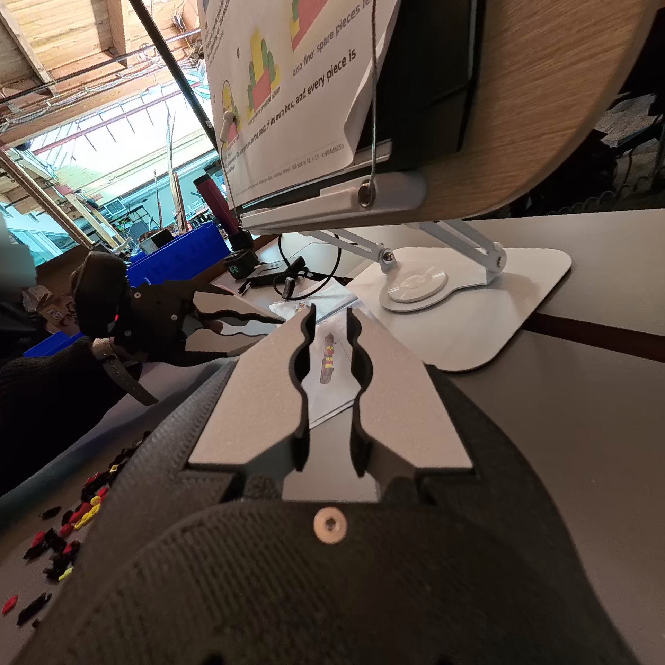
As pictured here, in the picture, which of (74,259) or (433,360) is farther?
(74,259)

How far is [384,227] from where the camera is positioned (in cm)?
50.8

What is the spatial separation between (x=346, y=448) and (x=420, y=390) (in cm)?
13.1

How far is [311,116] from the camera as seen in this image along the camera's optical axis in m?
0.16

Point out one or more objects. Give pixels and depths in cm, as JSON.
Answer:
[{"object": "printed sheet", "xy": [287, 90], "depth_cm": 17.1}, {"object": "dark sleeve", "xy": [43, 388], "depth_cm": 28.6}, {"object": "stand", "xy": [450, 273], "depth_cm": 29.2}]

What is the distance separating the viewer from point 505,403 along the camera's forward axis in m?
0.17

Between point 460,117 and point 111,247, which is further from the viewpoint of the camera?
point 111,247

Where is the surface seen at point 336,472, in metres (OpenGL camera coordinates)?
(0.003, -0.093, -0.186)

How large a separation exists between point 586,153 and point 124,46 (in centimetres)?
621.9

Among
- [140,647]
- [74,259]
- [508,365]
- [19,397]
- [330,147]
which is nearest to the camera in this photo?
[140,647]

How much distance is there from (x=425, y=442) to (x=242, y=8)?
296 millimetres

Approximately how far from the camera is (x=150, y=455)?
0.214 feet

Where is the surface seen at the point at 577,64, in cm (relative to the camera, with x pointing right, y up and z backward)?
(6.7, 7.3, -7.6)

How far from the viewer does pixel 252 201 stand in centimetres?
26.0

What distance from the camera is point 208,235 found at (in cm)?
81.4

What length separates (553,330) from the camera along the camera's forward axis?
196 mm

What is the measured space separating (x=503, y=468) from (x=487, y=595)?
2.7 cm

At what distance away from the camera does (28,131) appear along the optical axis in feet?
13.92
